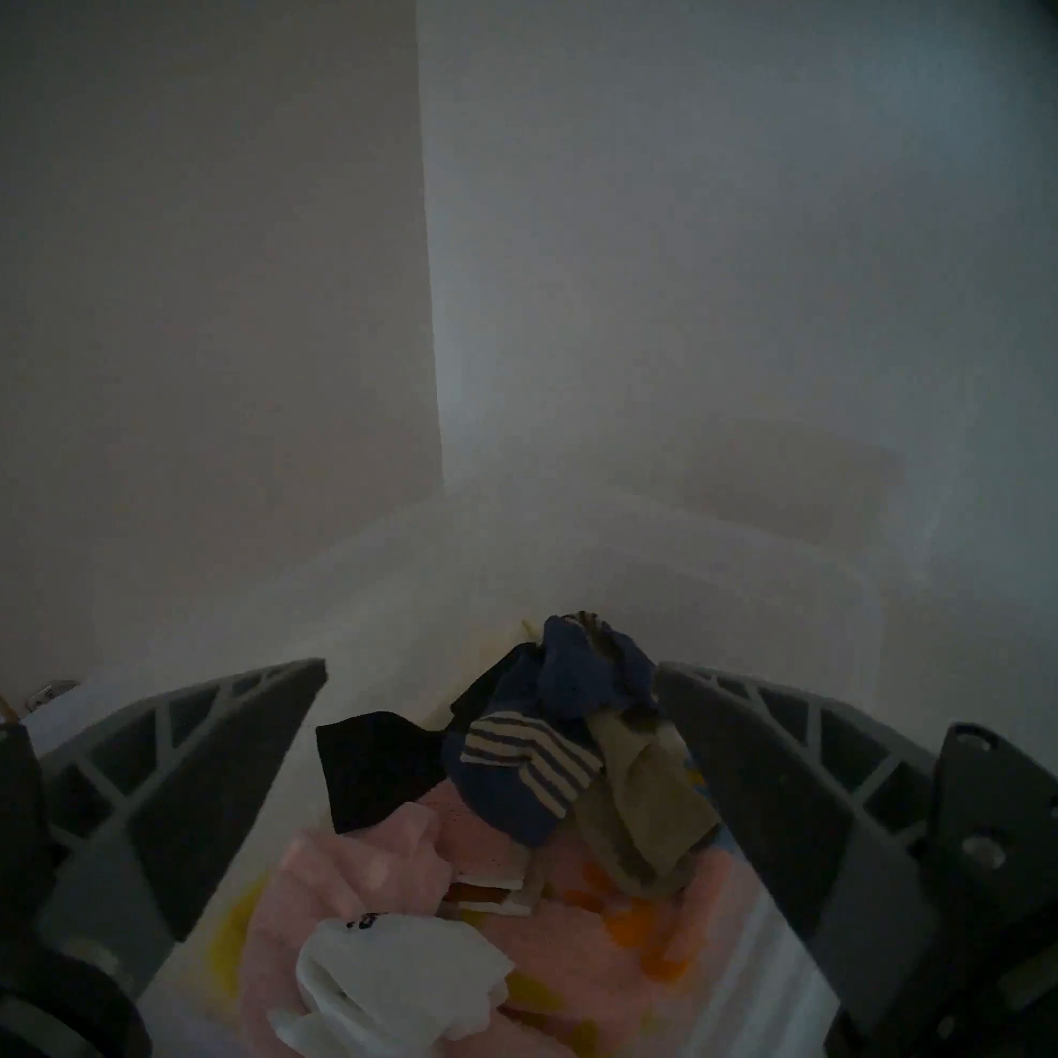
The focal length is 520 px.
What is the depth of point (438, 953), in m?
0.21
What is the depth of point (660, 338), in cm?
43.2
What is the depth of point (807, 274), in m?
0.35
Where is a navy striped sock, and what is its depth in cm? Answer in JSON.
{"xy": [523, 759], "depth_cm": 29.4}
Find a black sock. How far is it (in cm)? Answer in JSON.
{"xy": [367, 759], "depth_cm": 33.2}
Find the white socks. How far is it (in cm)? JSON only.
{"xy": [398, 977], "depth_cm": 19.6}
